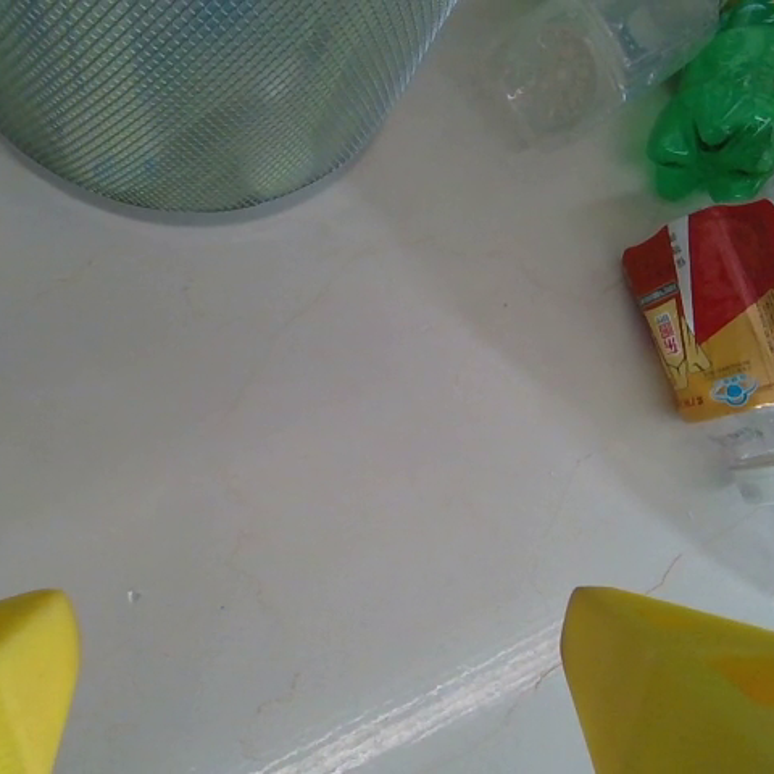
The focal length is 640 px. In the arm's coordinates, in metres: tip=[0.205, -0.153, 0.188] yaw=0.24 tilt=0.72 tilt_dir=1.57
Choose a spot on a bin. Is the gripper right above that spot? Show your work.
Bin: pixel (195, 97)
Going straight down, the gripper lands at: (231, 573)
Error right in the image ~ -0.021 m
Error up in the image ~ 0.146 m
Image right, in the arm's axes = (cos(yaw), sin(yaw)) = (cos(0.24), sin(0.24)) = (0.971, 0.238)
Image up, in the arm's axes = (-sin(yaw), cos(yaw)) = (-0.238, 0.971)
Move = error right * image right + error up * image up = -0.021 * (0.971, 0.238) + 0.146 * (-0.238, 0.971) = (-0.055, 0.137) m
Goal = tip + move = (0.205, -0.153) + (-0.055, 0.137) = (0.150, -0.016) m
Distance to move = sqrt((-0.055)**2 + 0.137**2) = 0.148 m
Lined up (within 0.02 m)? 0.148 >= 0.02, so no
